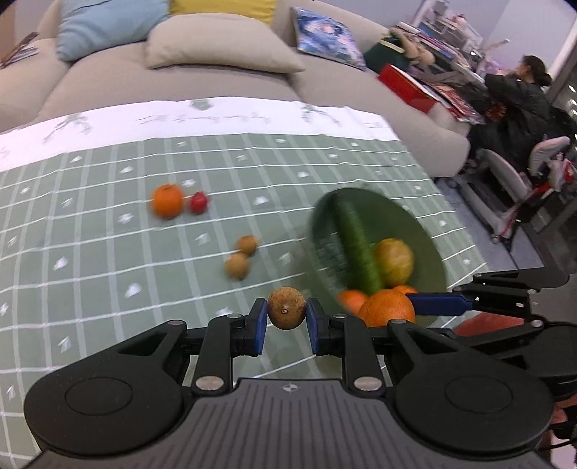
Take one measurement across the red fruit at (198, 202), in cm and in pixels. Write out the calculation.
True span ~ 3.0 cm
Opposite edges: (198, 191), (198, 214)
Span in the image = 214 - 191 = 23 px
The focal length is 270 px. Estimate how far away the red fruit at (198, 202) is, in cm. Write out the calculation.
Depth = focal length * true span / span in the image = 270 * 3.0 / 23 = 35.2 cm
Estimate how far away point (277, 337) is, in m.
0.281
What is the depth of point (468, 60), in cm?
131.4
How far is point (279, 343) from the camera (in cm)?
27.7
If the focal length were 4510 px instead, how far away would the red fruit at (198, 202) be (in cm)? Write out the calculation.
Depth = focal length * true span / span in the image = 4510 * 3.0 / 23 = 588.3 cm
